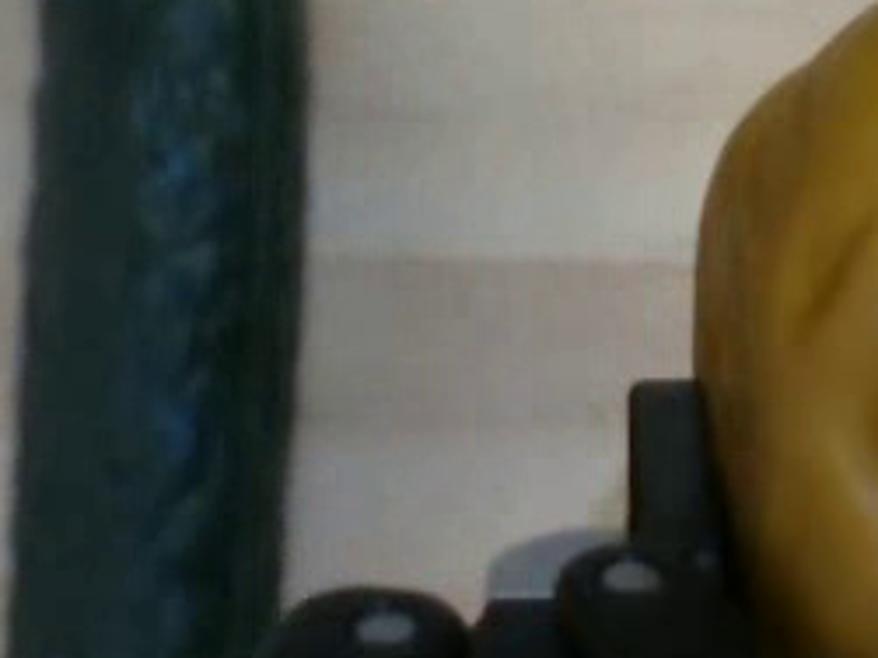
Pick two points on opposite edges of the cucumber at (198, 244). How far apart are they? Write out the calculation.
Physical span ≈ 3.7 cm
Opposite edges: (26, 236), (302, 249)
Span in the image = √((302 - 26)² + (249 - 236)²) = 276 px
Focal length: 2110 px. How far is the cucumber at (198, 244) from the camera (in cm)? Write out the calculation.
Depth = focal length × physical span / span in the image = 2110 × 3.7 / 276 = 28.3 cm
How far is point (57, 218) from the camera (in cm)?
28.5
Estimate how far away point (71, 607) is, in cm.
26.2
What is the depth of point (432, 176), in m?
0.323
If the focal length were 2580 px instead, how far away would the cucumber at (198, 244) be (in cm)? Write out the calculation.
Depth = focal length × physical span / span in the image = 2580 × 3.7 / 276 = 34.6 cm
